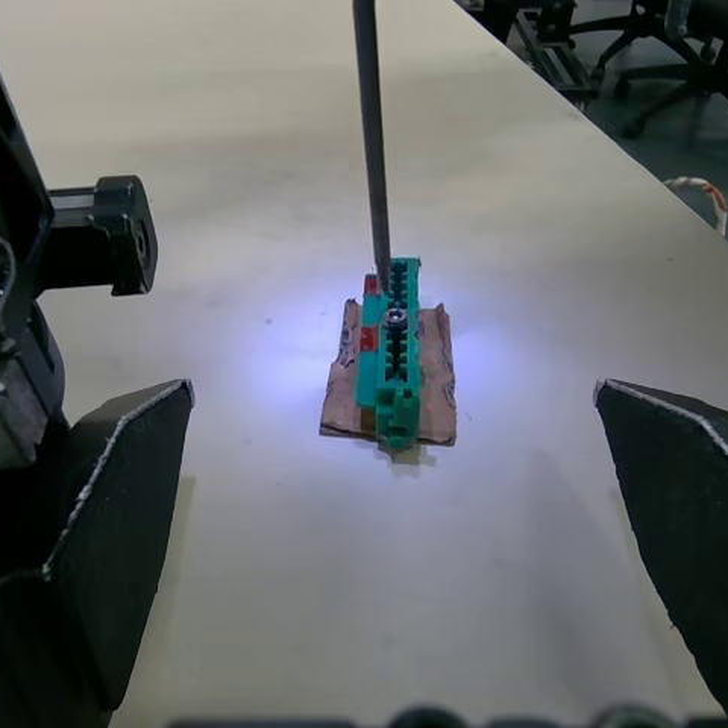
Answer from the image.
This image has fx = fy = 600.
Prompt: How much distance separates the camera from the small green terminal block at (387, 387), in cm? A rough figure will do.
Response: 12

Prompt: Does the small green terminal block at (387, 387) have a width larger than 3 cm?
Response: No

